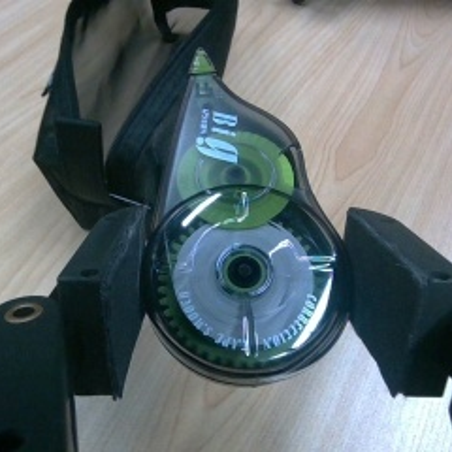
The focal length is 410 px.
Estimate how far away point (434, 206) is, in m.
0.233
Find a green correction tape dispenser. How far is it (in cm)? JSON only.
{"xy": [247, 285], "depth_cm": 9.3}
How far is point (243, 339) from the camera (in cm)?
9.0
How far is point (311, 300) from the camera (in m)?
0.092
